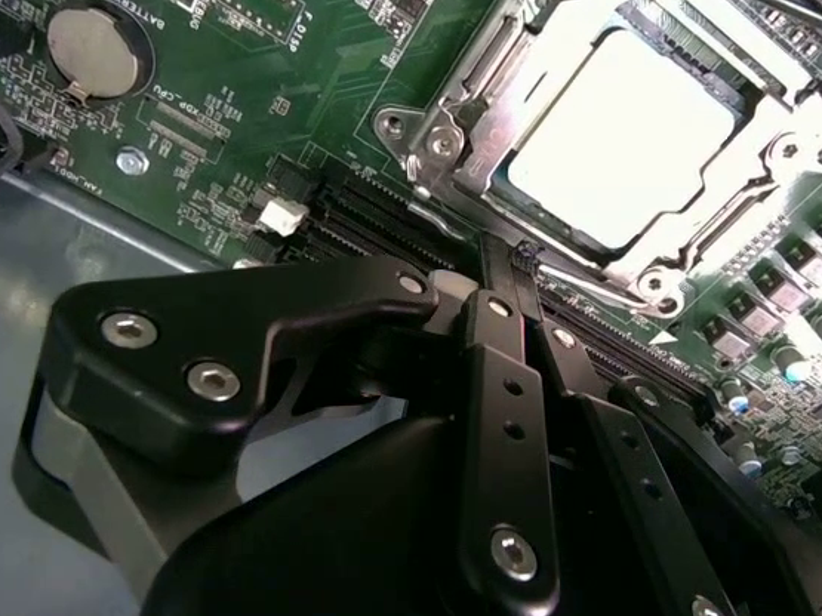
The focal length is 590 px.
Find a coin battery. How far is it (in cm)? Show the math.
Position in the image: (92, 52)
Edges: (57, 75), (139, 24)
Apparent size = sqrt((139 - 57)^2 + (75 - 24)^2) = 97 px
Real size ≈ 2.3 cm
Depth = focal length * real size / apparent size = 590 * 2.3 / 97 = 14.0 cm
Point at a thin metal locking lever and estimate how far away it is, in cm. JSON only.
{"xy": [807, 14], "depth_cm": 12.5}
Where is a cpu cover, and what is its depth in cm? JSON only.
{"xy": [485, 92], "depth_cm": 13.5}
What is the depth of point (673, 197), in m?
0.147
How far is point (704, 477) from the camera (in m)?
0.100
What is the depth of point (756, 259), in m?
0.164
